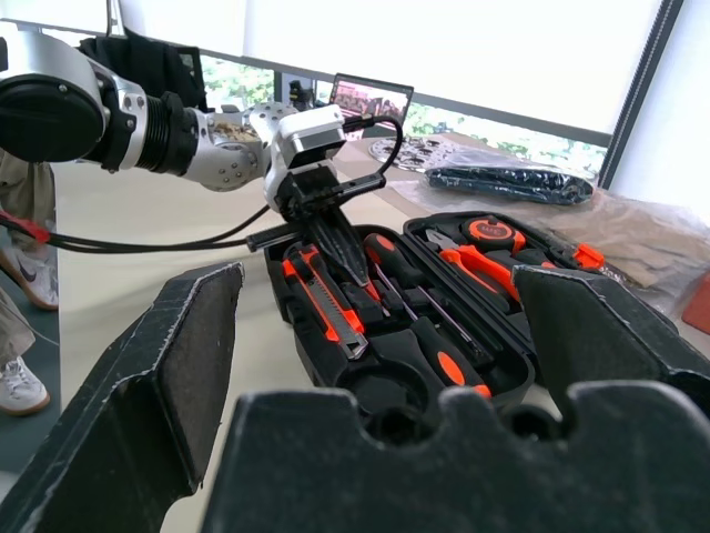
<question>How far is the point at (571, 182) located from the point at (158, 120)? Use millimetres.</question>
<answer>Estimated: 491 mm.</answer>
<question>Along the viewing direction, how far away is the point at (287, 314)? Use millimetres.</question>
<answer>About 357 mm.</answer>
<question>What distance separates the point at (158, 120) from the camera? Use millimetres.</question>
<answer>About 327 mm.</answer>
<question>In this photo, does the point at (582, 250) lie less than 300 mm from the point the shot was taken from? (Y/N)</question>
<answer>N</answer>
<question>Find out if the point at (571, 182) is farther than 200 mm from the camera
(Y/N)</question>
<answer>Y</answer>
<question>Depth check: which is nearer the camera, the point at (435, 258) or the point at (543, 171)?</question>
<answer>The point at (435, 258) is nearer.</answer>
